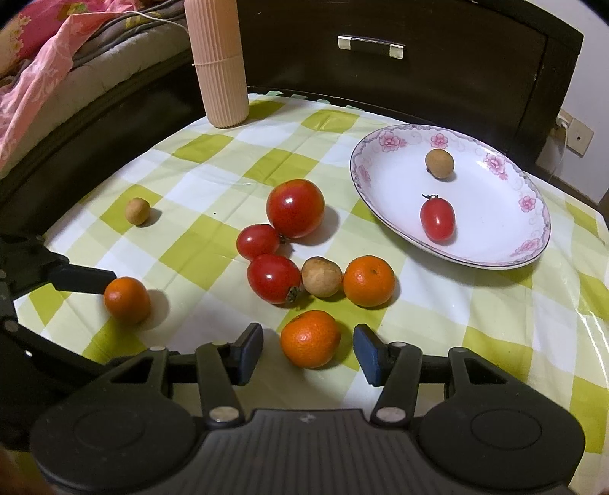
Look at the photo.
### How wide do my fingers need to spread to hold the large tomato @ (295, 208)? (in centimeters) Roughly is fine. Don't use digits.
Four centimetres.

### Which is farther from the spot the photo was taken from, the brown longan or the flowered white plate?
The flowered white plate.

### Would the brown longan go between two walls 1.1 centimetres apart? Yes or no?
No.

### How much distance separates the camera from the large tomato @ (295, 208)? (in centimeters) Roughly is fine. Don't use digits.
Nineteen centimetres.

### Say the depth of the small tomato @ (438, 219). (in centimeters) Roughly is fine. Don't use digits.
Nineteen centimetres.

